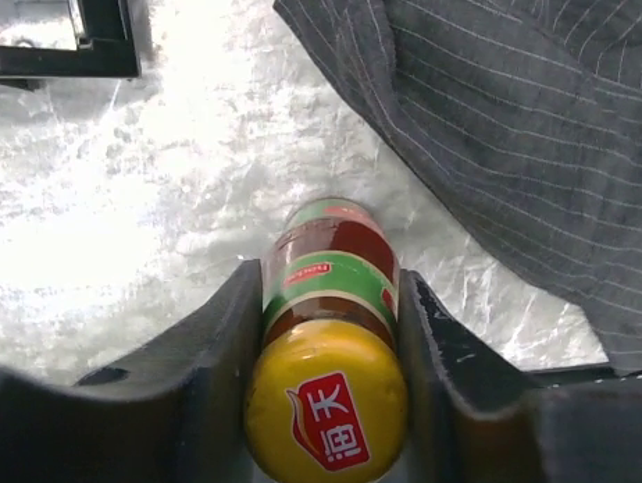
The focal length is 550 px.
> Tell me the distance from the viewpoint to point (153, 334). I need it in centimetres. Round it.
29 cm
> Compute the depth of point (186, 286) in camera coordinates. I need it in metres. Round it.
0.29 m
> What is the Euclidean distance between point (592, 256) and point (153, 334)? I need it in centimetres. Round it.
23 cm
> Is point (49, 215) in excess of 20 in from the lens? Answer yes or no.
no
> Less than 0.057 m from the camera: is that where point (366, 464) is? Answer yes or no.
no
